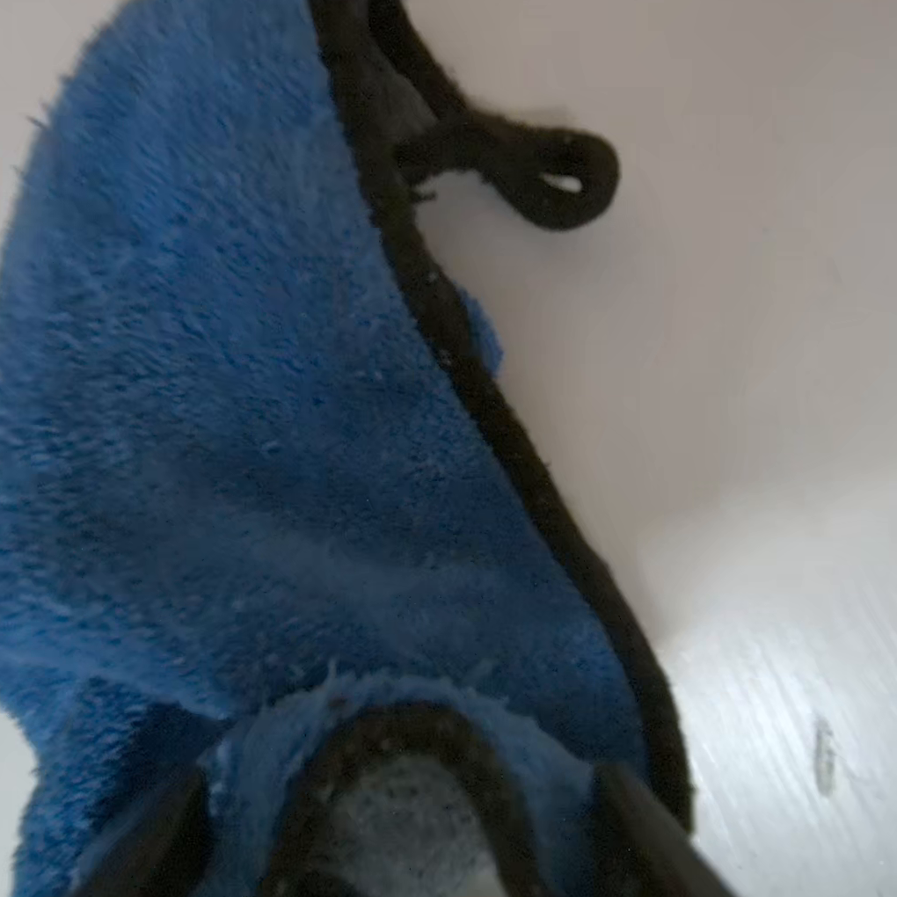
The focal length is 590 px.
Query: Given the wrist camera frame, should the end effector be moved up or down to point directly at the blue cloth located at (221, 505)?
Result: up
Query: For alignment with the blue cloth located at (221, 505), would you move the gripper left or right?
Result: left
Query: how far in front of the tool tip is the blue cloth located at (221, 505), along the approach
Report lengths in cm. Round it. Don't use digits.
Result: three centimetres
